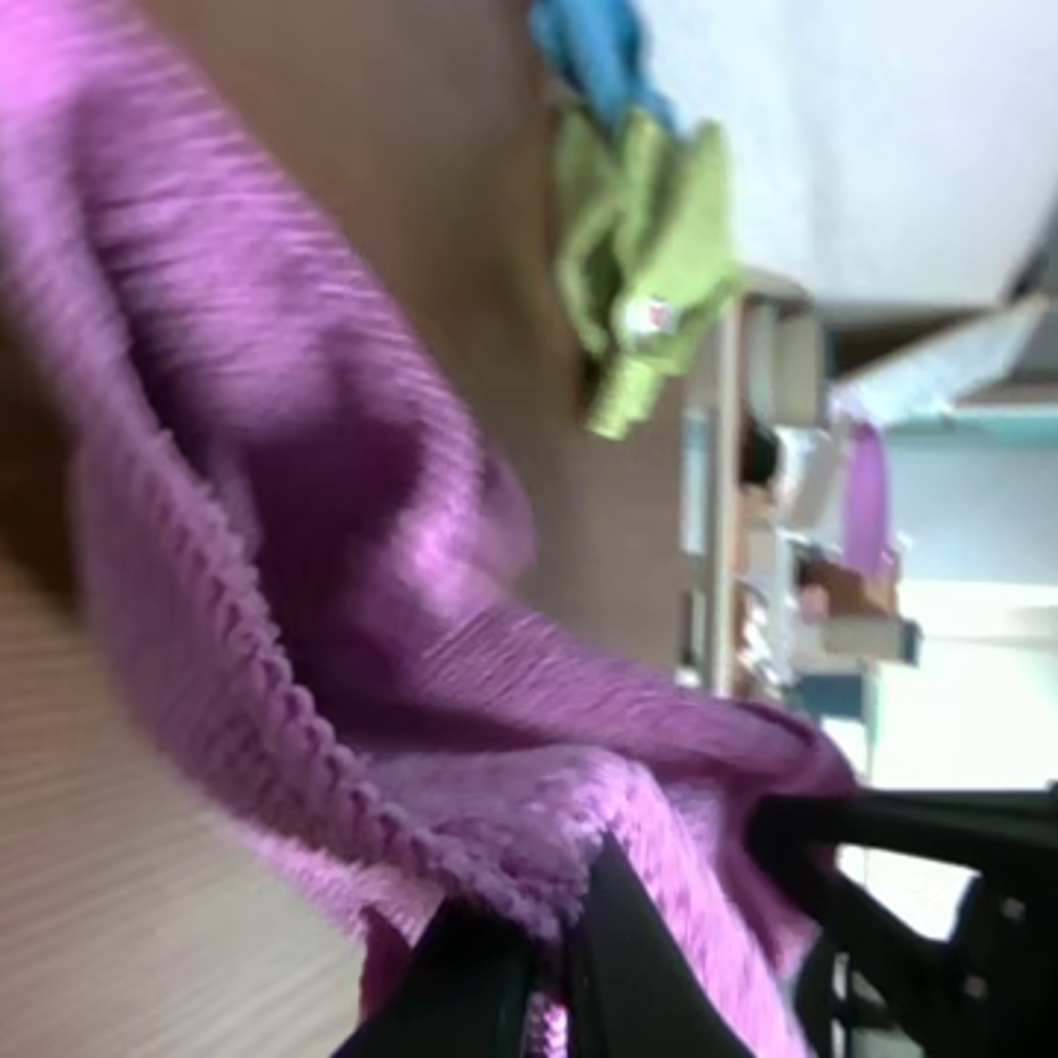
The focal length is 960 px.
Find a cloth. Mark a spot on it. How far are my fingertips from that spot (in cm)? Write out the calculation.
Where the fingertips would meet: pixel (529, 869), depth ≈ 9.5 cm
Cloth: pixel (645, 248), depth ≈ 53.8 cm
Ahead = object depth − fingertip depth = 53.8 − 9.5 = 44.3 cm
Right of the fingertips ≈ 6.1 cm
Down from the fingertips ≈ -19.3 cm
Straight-line distance = √(ahead² + right² + down²) = √(44.3² + 6.1² + (-19.3)²) = 48.7 cm
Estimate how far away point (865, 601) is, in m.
1.967
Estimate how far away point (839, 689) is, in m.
1.820
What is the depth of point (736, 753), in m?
0.254
